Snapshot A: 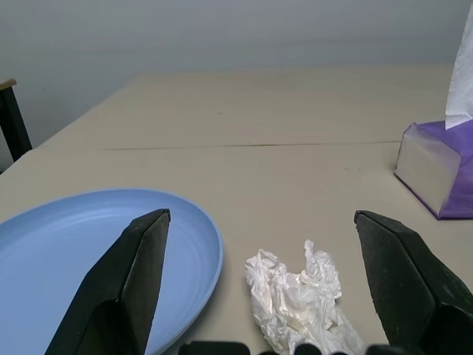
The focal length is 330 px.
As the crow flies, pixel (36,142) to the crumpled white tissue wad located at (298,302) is 1664 mm.
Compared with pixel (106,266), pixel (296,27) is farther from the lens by 1130 mm.
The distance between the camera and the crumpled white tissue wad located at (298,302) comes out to 168 mm.
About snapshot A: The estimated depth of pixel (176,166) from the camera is 402 mm.
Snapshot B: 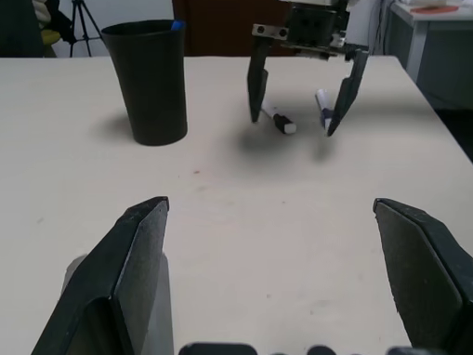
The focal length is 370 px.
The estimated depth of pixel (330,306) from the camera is 206 mm.
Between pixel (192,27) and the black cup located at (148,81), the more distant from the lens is pixel (192,27).
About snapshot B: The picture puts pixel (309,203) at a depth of 288 mm.
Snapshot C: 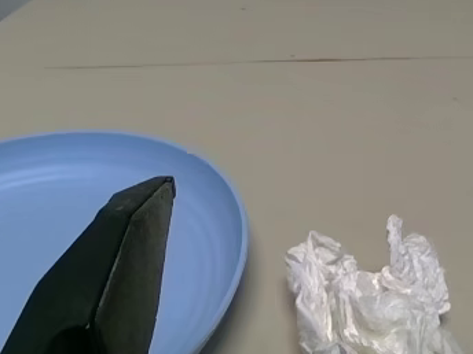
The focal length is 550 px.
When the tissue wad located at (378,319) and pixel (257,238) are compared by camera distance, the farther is pixel (257,238).
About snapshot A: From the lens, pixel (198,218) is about 266 mm away.
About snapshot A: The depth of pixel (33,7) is 1237 mm.
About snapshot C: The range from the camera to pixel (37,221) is 268 mm.
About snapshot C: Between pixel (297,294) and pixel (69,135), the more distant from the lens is pixel (69,135).
